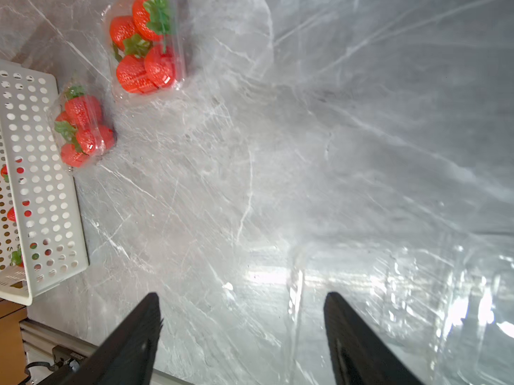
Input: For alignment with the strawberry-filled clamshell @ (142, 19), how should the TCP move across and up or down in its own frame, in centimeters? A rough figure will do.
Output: left by 10 / up by 11
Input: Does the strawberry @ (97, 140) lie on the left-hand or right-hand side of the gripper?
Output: left
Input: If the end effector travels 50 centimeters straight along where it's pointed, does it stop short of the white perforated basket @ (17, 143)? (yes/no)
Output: No.
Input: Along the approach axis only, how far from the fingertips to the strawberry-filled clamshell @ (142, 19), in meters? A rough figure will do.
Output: 0.20
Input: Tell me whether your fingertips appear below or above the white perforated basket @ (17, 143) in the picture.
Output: Below.
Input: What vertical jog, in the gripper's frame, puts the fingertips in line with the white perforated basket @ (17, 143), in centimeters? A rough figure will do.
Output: down by 4
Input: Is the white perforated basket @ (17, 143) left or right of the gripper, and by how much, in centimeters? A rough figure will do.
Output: left by 34
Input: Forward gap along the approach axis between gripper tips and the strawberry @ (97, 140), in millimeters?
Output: 218
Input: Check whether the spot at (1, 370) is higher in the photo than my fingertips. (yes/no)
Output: No.
